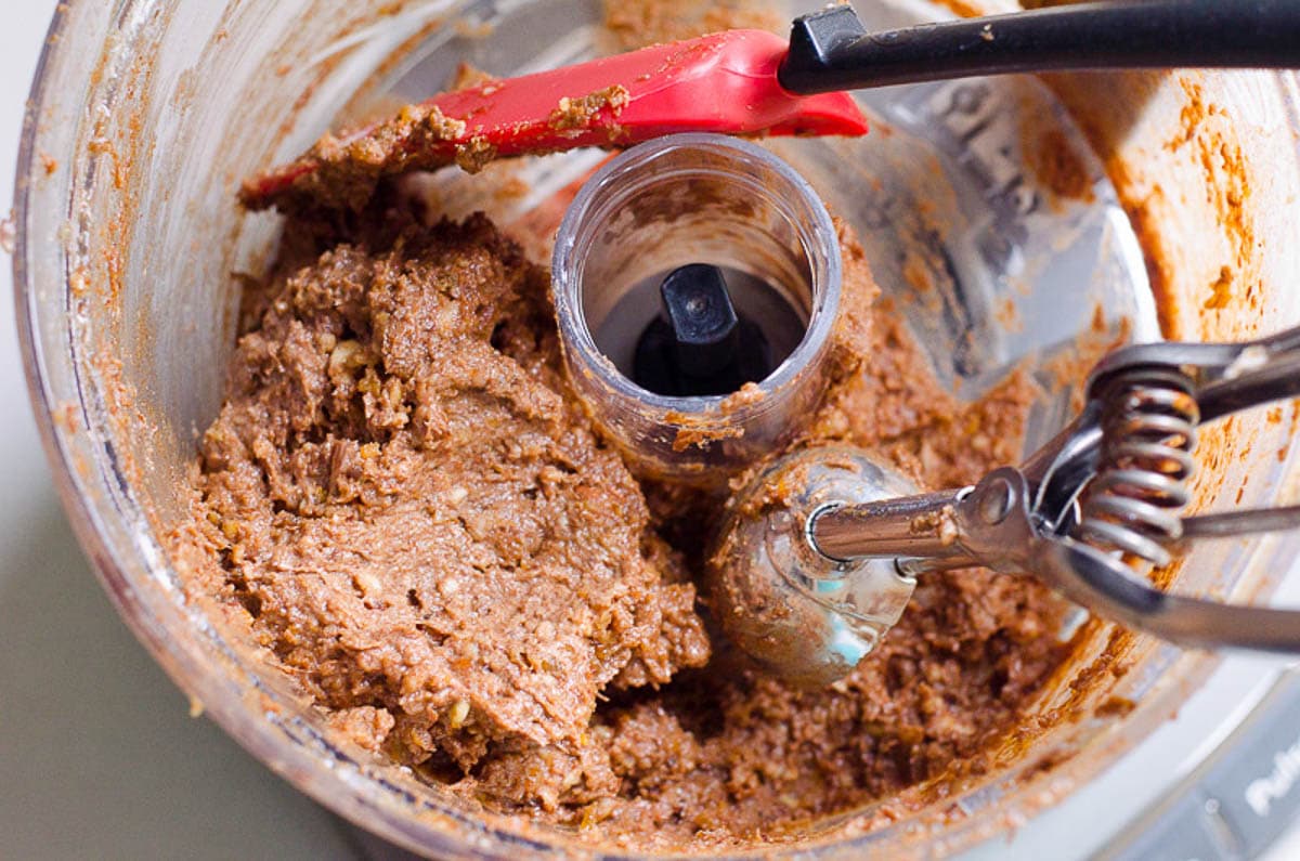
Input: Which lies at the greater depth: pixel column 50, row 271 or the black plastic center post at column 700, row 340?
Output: The more distant is the black plastic center post at column 700, row 340.
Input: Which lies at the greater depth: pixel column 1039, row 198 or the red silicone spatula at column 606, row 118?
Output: The more distant is pixel column 1039, row 198.
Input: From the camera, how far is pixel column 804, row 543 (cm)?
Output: Maybe 27 cm.
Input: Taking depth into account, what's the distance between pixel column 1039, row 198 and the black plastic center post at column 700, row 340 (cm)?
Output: 8 cm
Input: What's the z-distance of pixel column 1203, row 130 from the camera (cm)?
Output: The camera is 29 cm from pixel column 1203, row 130.
